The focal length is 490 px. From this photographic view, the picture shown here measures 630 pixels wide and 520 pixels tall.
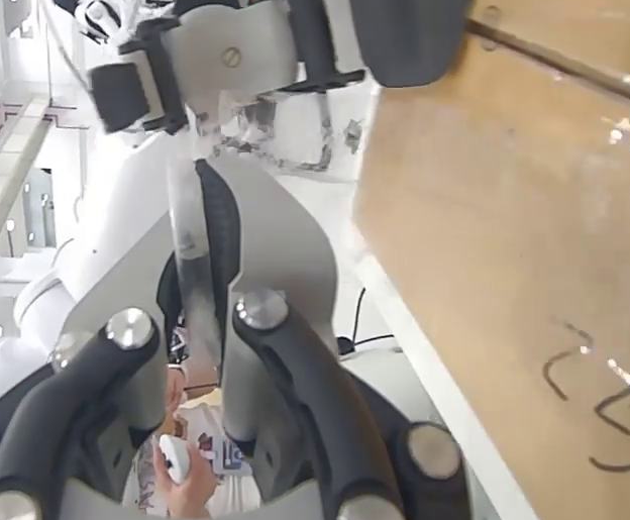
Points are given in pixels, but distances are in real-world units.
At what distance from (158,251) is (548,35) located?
122 millimetres

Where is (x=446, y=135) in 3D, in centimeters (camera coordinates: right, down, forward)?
(4.8, -4.6, 18.8)

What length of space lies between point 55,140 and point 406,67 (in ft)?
22.214

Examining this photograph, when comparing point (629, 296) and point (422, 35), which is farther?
point (422, 35)

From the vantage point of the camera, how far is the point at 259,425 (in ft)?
0.299

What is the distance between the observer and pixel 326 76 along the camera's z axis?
207mm

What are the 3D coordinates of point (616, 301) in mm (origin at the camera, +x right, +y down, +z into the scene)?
(70, 10, 128)

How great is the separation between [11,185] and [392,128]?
22.672 feet

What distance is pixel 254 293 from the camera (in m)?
0.087

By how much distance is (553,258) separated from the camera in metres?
0.145

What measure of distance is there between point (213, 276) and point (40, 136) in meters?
7.038

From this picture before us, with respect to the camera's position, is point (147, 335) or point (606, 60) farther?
point (606, 60)

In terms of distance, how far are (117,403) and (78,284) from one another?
39.6 cm

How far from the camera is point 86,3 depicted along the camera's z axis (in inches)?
104.44

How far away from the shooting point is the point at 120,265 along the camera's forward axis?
9.5cm

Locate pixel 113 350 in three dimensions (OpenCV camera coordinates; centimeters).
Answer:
(-3.5, 1.6, 7.9)

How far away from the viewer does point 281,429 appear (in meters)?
0.085

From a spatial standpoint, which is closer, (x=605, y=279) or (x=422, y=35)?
(x=605, y=279)

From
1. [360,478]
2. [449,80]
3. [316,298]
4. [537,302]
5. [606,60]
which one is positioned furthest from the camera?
[449,80]

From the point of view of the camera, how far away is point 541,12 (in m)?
0.141

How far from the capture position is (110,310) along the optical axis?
0.086m

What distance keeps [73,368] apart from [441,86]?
16.5 cm

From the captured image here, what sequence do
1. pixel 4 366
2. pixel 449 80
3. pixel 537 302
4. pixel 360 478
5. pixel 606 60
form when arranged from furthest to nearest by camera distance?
1. pixel 4 366
2. pixel 449 80
3. pixel 537 302
4. pixel 606 60
5. pixel 360 478
